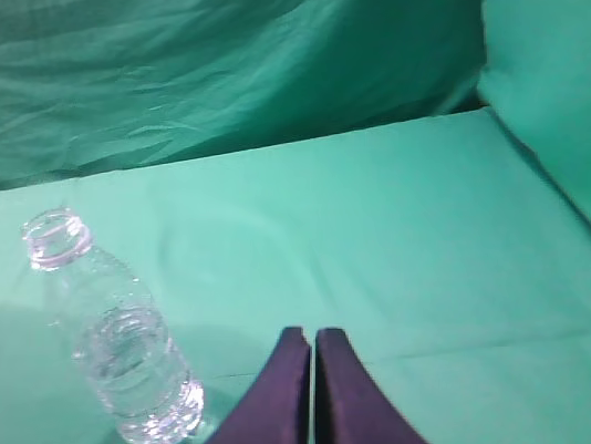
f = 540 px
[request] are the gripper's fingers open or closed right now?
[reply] closed, or very nearly
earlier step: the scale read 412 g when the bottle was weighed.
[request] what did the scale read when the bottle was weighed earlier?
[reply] the scale read 412 g.
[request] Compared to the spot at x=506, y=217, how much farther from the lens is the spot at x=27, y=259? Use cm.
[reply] Relative to the spot at x=506, y=217, the spot at x=27, y=259 is further back by 12.3 cm.
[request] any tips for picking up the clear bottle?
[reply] grip gently so it doesn't crush
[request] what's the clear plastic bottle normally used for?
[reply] it's normally used for holding water or another drink.
